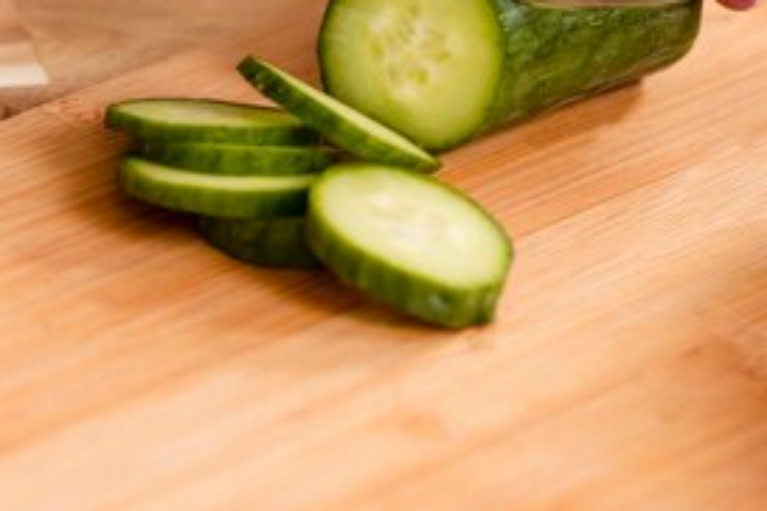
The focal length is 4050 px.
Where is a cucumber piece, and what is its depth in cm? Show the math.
Location: (476, 40)
Endpoints: (318, 35), (686, 49)
Span in the image = √((686 − 318)² + (49 − 35)²) = 368 px
Physical span ≈ 8.6 cm
Depth = focal length × physical span / span in the image = 4050 × 8.6 / 368 = 94.6 cm
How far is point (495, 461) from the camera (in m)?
0.836
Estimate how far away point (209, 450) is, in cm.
83.7
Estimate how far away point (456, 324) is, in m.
0.872
